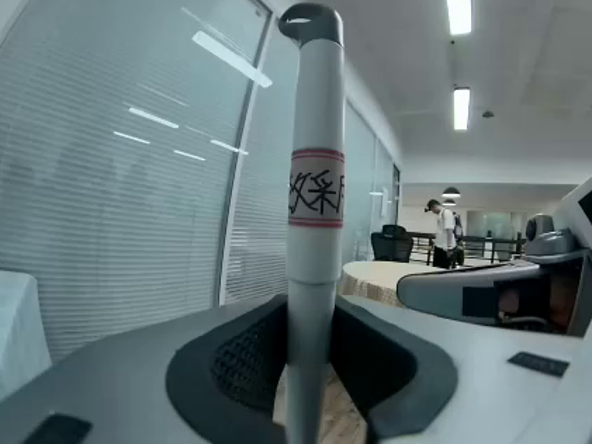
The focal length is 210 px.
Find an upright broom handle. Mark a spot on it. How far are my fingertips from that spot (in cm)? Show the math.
Where the fingertips would meet: at (318, 291), depth ≈ 11.0 cm
Upright broom handle: at (312, 243), depth ≈ 7.8 cm
Ahead = object depth - fingertip depth = 7.8 - 11.0 = -3.2 cm
Right of the fingertips ≈ -0.5 cm
Down from the fingertips ≈ -3.5 cm
Straight-line distance = √(ahead² + right² + down²) = √((-3.2)² + (-0.5)² + (-3.5)²) = 4.8 cm
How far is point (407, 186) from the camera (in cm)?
432.4
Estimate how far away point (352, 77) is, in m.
2.111
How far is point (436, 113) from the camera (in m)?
3.681
